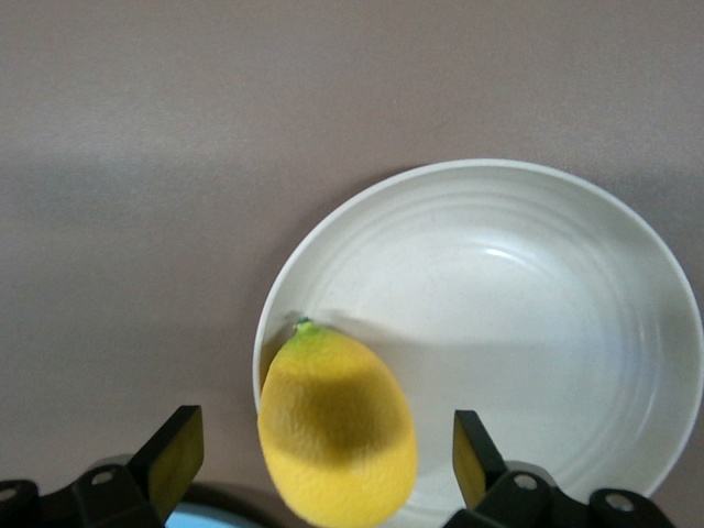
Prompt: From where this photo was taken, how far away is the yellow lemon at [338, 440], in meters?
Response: 0.158m

